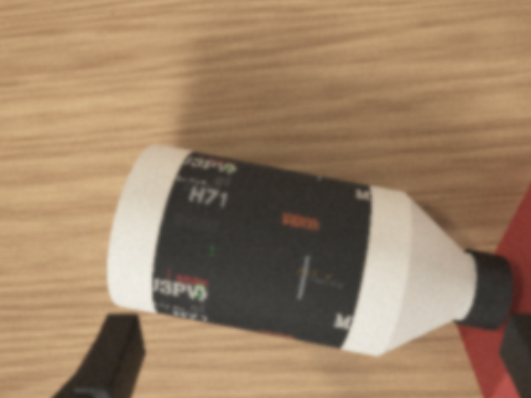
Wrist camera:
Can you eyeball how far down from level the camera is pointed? 66 degrees
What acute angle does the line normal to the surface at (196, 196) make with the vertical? 53 degrees
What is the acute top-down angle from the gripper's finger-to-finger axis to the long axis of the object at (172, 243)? 10 degrees
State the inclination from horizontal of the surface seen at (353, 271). 26 degrees
